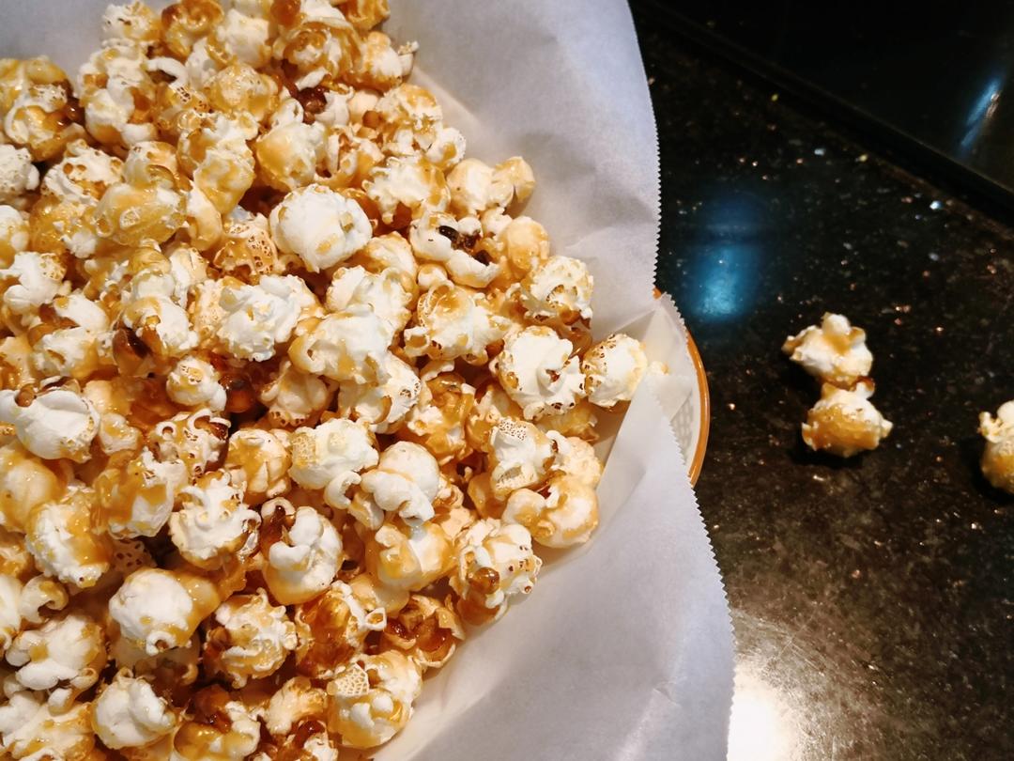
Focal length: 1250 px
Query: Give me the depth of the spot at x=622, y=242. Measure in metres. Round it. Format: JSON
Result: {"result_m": 0.41}
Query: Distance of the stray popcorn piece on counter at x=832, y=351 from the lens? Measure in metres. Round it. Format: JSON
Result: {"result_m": 0.47}
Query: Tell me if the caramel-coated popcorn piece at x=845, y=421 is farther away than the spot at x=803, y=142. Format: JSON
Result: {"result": false}
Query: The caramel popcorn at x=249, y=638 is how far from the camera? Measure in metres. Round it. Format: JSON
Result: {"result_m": 0.34}
